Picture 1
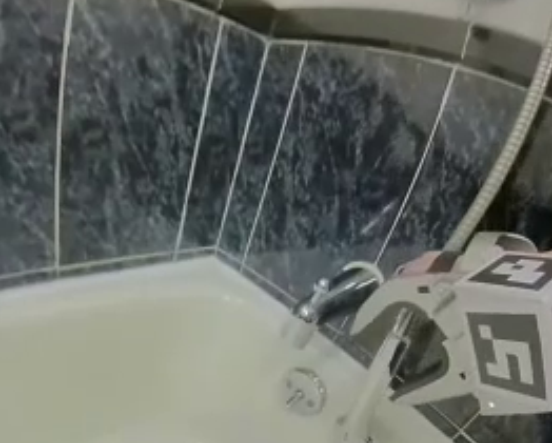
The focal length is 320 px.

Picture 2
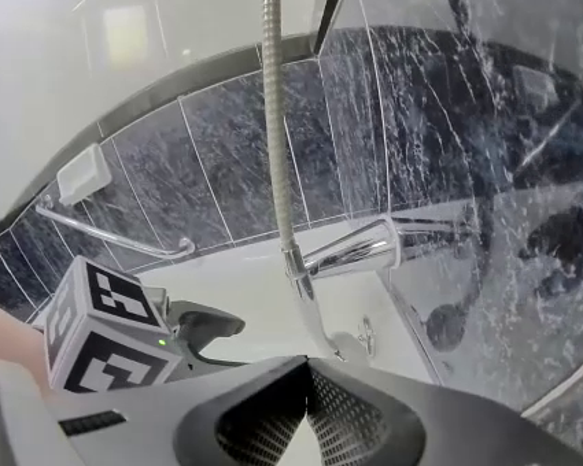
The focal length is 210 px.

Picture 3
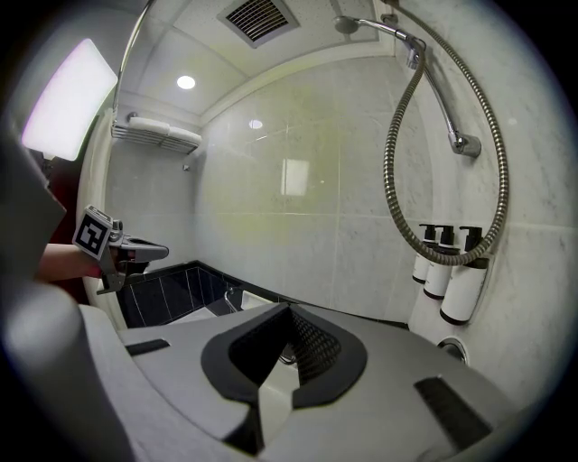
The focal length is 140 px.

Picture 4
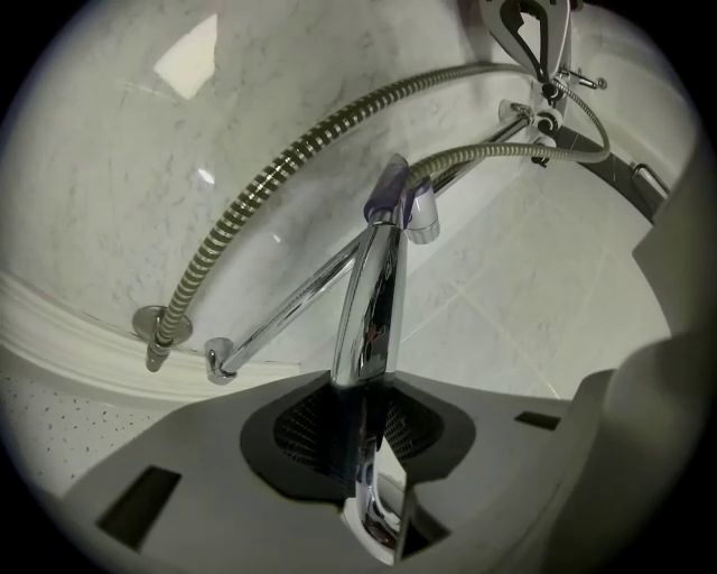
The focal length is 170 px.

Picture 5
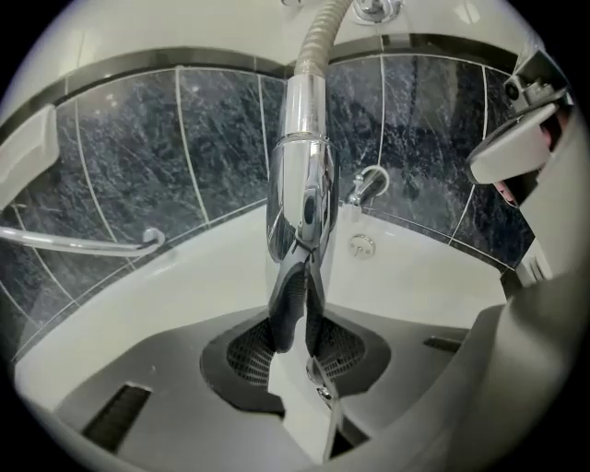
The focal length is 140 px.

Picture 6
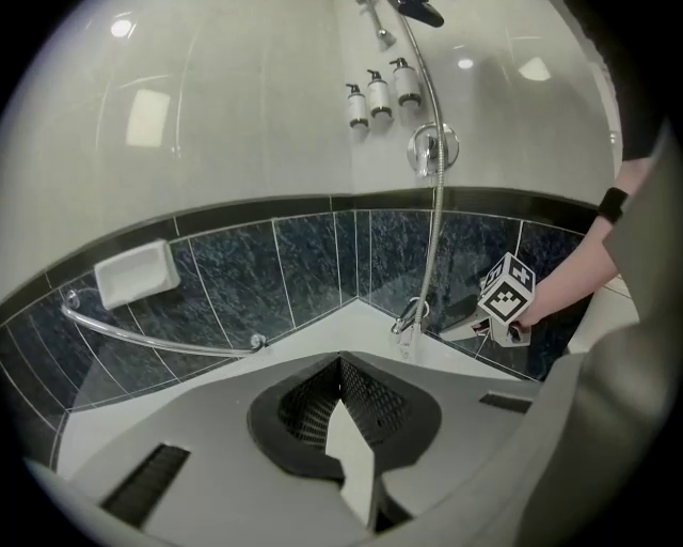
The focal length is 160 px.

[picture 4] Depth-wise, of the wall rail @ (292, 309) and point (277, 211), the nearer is point (277, 211).
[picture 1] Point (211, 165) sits 23.4 in from the camera.
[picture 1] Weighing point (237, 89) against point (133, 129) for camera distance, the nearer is point (133, 129).
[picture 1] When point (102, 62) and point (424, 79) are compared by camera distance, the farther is point (424, 79).
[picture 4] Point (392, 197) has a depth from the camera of 4.3 in.
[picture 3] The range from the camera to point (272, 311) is 3.6 in.
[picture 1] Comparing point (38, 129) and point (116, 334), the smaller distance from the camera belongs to point (38, 129).
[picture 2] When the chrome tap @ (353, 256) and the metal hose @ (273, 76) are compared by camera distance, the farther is the chrome tap.
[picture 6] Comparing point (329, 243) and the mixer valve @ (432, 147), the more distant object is point (329, 243).
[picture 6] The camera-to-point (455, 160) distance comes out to 12.0 in.
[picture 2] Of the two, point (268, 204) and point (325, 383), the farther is point (268, 204).
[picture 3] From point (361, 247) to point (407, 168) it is 12.9 in.
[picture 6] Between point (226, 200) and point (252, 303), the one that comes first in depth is point (226, 200).
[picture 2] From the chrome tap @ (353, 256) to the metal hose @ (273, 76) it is 8.5 in.
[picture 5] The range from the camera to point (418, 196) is 10.3 in.
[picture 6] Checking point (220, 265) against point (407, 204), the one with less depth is point (220, 265).
